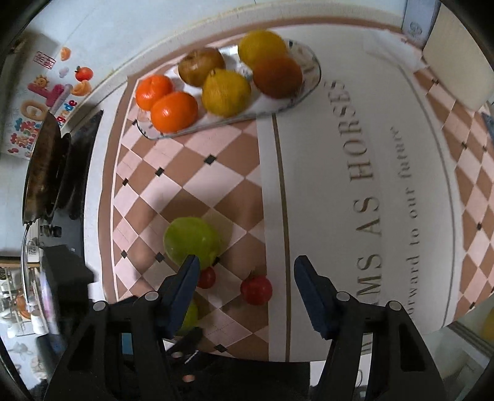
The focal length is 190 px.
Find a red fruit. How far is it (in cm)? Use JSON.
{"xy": [256, 290], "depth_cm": 16.9}
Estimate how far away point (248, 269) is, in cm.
19.9
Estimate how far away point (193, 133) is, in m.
0.241
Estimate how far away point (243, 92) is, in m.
0.177
